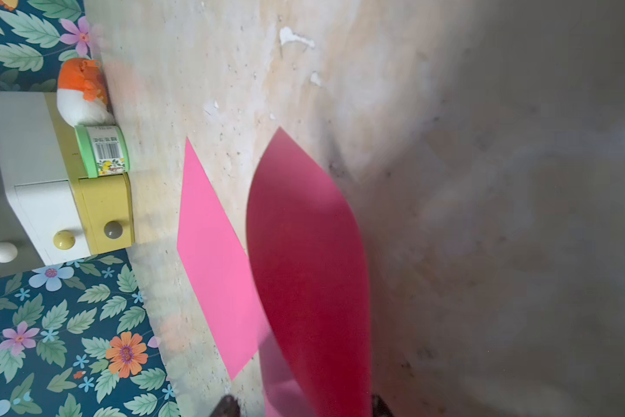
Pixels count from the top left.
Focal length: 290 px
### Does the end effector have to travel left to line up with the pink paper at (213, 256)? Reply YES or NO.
YES

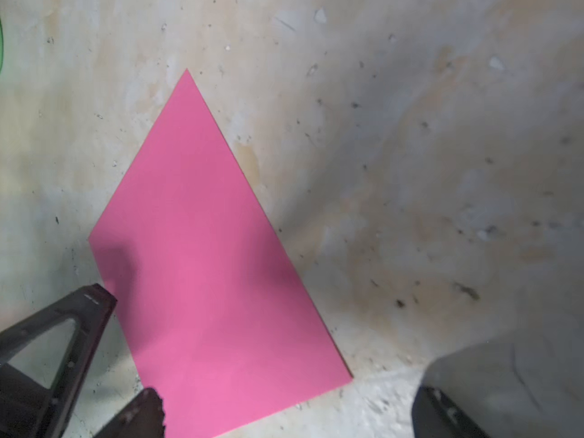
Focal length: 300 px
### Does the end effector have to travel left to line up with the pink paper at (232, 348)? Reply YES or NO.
YES

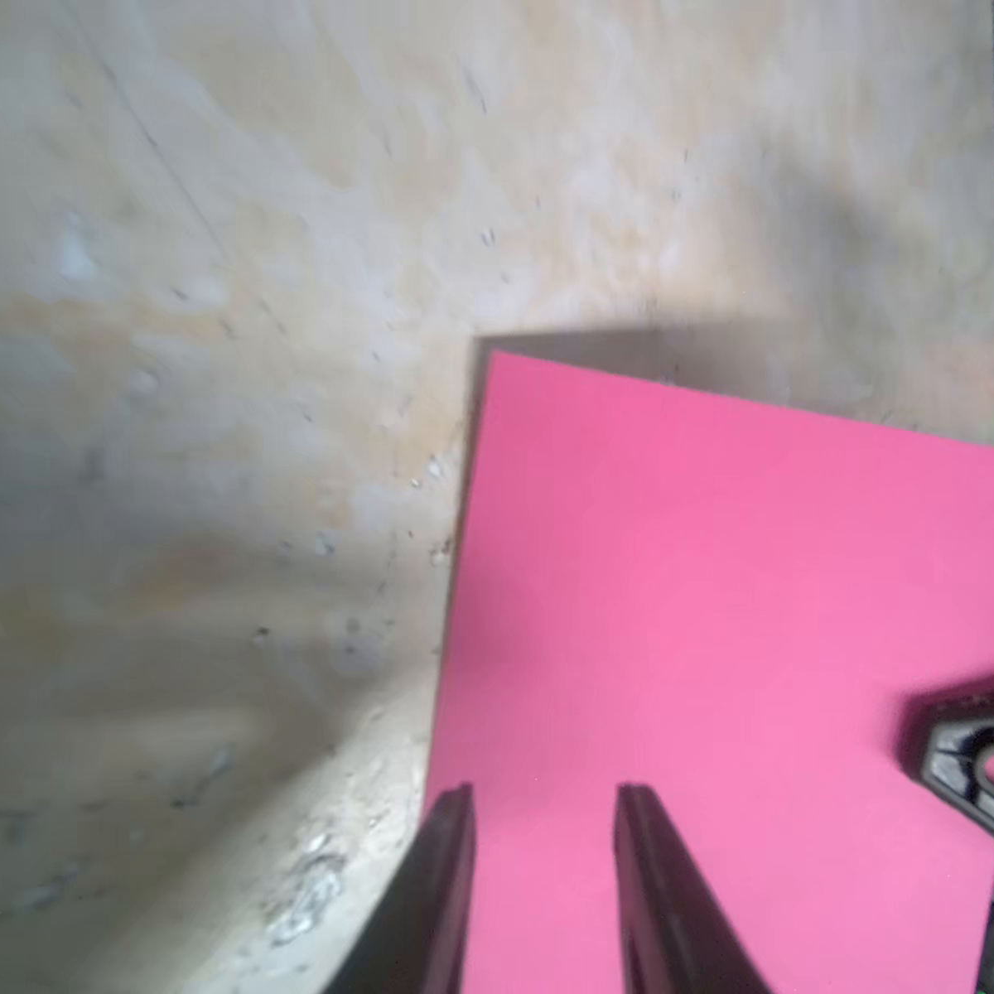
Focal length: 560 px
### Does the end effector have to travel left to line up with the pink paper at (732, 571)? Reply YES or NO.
NO

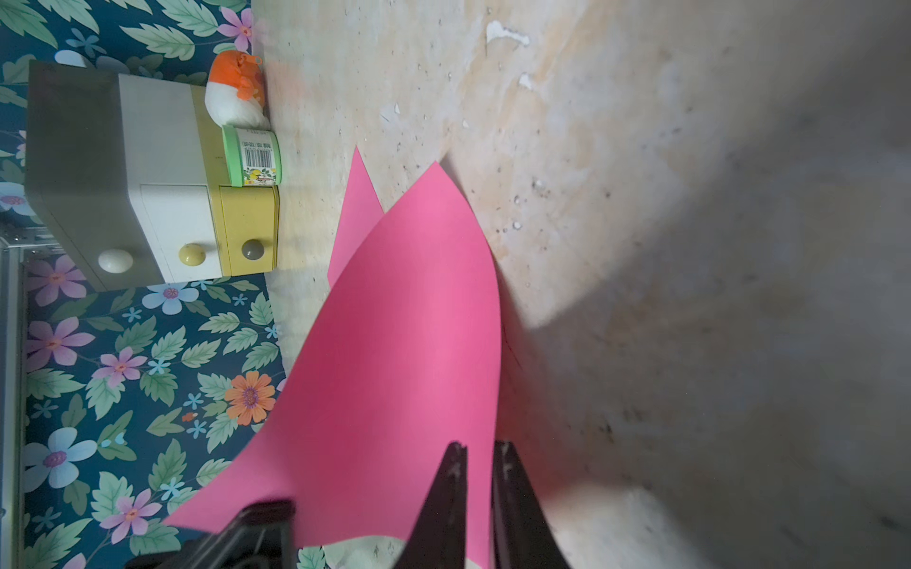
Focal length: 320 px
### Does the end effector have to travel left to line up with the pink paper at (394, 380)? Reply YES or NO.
YES

